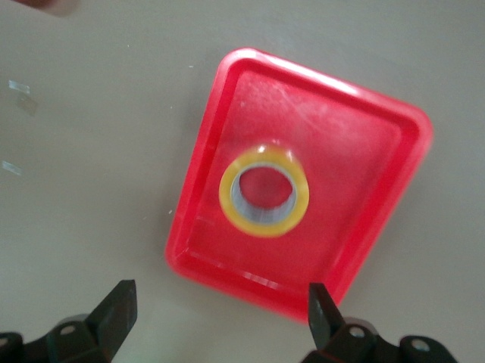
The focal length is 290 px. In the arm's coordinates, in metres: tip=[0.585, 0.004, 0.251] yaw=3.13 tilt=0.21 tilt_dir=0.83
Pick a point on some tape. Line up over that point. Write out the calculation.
Tape: pixel (256, 221)
Going straight down, the gripper lands at: (261, 175)
Offset right in the image ≈ -0.003 m
Offset up in the image ≈ -0.053 m
Image right, in the arm's axes = (cos(yaw), sin(yaw)) = (cos(3.13), sin(3.13)) = (-1.000, 0.012)
Image up, in the arm's axes = (-sin(yaw), cos(yaw)) = (-0.012, -1.000)
Move = offset right × image right + offset up × image up = -0.003 × (-1.000, 0.012) + (-0.053) × (-0.012, -1.000) = (0.004, 0.053) m
New position = tip + move = (0.585, 0.004) + (0.004, 0.053) = (0.589, 0.057) m
Length of the move = √(0.004² + 0.053²) = 0.053 m
Lined up before moving (within 0.02 m)? 0.053 ≥ 0.02, so no
